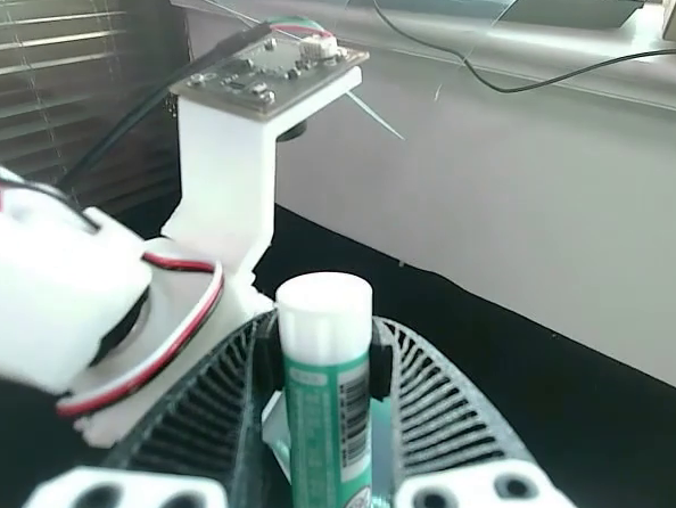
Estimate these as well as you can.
The nearer to the camera, of the surface at [85, 88] and the surface at [314, 398], is the surface at [314, 398].
The nearer to the camera, of the surface at [389, 62] and the surface at [579, 44], is the surface at [579, 44].
The camera sees the surface at [79, 504] at a depth of 7 cm.
